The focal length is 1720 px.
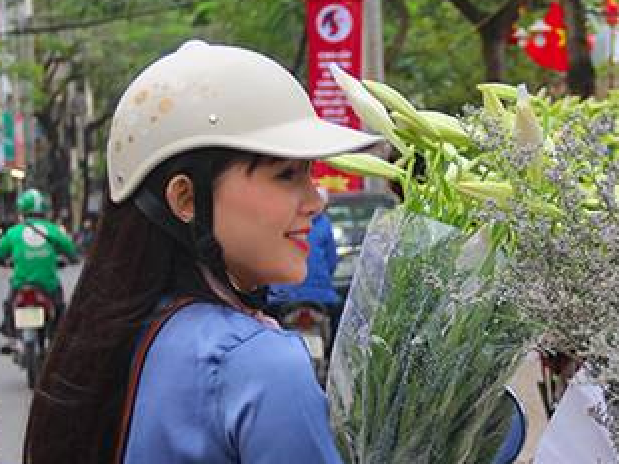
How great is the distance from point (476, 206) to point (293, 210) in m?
0.36

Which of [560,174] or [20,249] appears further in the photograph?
[20,249]

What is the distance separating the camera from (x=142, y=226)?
2.13 meters

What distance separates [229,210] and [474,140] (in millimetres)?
422

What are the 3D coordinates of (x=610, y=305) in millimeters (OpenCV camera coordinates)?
(335, 82, 1908)

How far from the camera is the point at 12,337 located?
14093 mm

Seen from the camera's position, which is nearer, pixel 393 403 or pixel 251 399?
pixel 251 399

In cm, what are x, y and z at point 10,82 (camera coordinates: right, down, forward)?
(-1259, -630, 7306)

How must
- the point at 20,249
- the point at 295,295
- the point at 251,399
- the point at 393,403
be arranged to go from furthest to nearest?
the point at 20,249, the point at 295,295, the point at 393,403, the point at 251,399

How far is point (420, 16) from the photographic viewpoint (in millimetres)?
36272

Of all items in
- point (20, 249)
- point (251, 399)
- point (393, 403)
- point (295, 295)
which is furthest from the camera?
point (20, 249)

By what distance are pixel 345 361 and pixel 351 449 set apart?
0.42 ft

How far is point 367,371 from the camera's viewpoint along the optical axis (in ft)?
8.09

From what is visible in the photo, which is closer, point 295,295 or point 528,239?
point 528,239

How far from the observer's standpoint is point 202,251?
210cm

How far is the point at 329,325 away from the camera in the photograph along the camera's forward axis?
39.5 ft

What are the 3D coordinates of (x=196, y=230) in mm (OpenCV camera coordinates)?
(-138, -2, 2106)

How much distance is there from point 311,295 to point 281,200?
31.3 feet

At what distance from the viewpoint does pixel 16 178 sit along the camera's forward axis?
224ft

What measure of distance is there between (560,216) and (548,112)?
69 centimetres

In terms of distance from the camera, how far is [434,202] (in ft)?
8.17

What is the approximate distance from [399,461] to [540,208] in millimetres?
543

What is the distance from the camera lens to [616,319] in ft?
6.21
